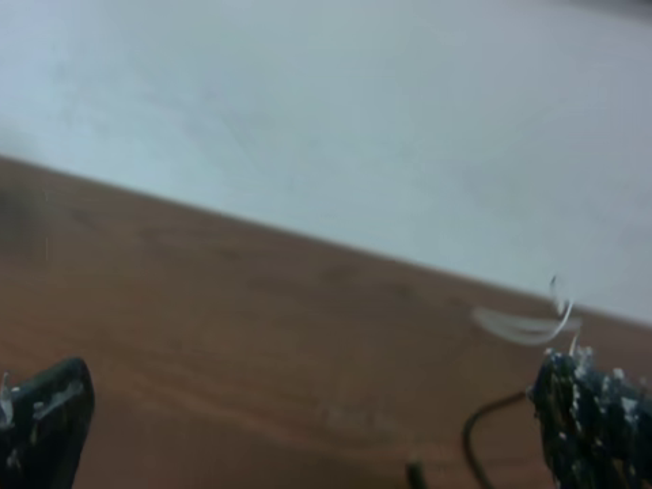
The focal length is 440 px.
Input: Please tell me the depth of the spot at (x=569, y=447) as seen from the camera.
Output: Its depth is about 8.6 cm.
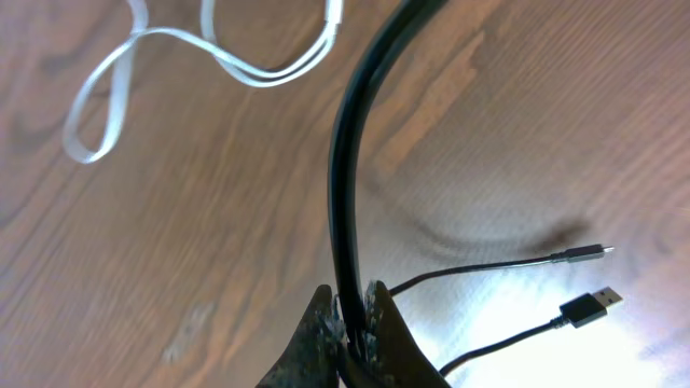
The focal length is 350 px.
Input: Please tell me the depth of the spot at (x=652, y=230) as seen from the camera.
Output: Its depth is about 23.8 cm.
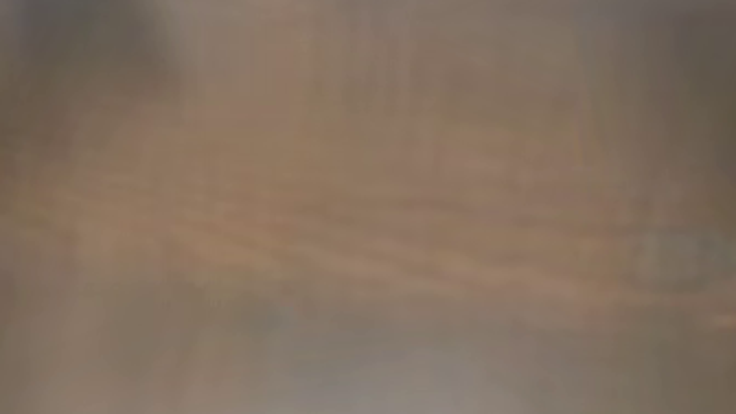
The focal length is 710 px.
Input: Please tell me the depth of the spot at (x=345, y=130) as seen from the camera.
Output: Its depth is about 49.2 cm.
